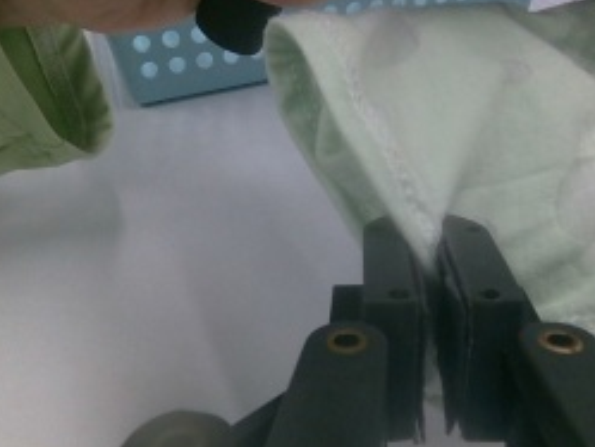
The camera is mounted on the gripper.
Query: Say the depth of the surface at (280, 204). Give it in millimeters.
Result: 255 millimeters.
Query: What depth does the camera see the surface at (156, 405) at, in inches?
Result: 7.6 inches.
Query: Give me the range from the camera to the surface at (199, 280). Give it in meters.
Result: 0.228 meters.
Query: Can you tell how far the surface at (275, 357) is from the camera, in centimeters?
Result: 20.0 centimeters.
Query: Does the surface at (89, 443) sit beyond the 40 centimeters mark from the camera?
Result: No.
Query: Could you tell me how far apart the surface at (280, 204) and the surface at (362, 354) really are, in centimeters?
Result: 19.1 centimeters.
